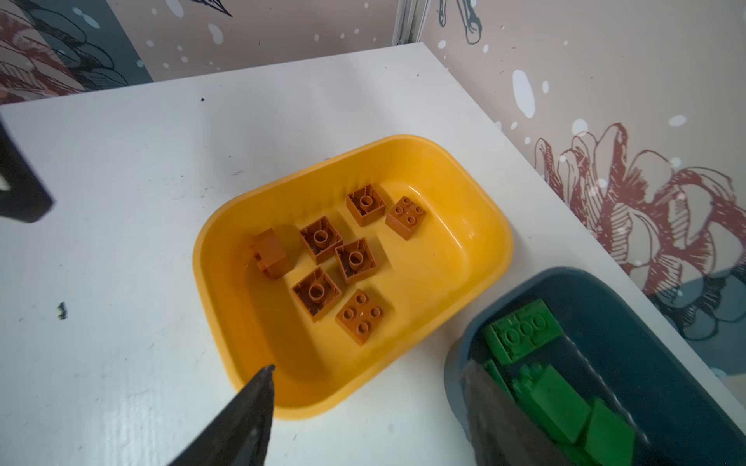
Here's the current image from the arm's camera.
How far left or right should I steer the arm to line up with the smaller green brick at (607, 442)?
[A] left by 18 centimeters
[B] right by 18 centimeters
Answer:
[B]
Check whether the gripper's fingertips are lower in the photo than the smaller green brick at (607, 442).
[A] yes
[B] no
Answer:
[B]
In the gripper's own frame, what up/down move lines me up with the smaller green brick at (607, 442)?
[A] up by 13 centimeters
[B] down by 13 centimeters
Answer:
[B]
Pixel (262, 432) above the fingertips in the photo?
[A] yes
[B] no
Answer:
[B]
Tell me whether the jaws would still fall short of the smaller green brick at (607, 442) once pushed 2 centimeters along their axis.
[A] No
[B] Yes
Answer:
[B]
